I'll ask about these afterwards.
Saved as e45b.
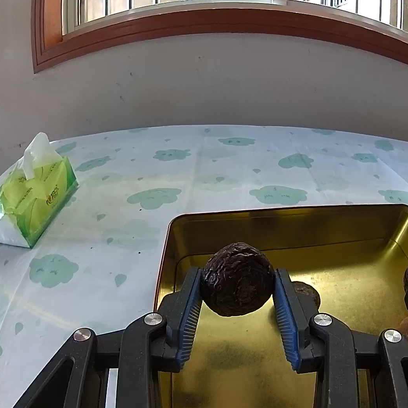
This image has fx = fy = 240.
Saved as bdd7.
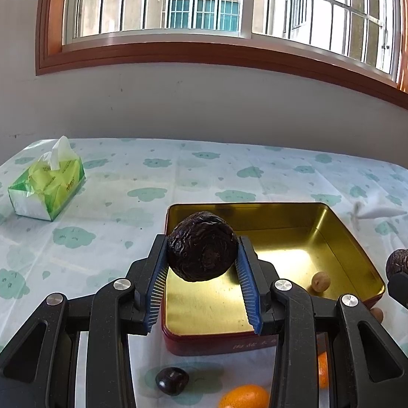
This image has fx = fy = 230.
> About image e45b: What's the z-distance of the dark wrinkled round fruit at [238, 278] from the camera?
10.7 centimetres.
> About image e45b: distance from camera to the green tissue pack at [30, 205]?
20.5 centimetres.
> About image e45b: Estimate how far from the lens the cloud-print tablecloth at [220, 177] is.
33.2 centimetres.
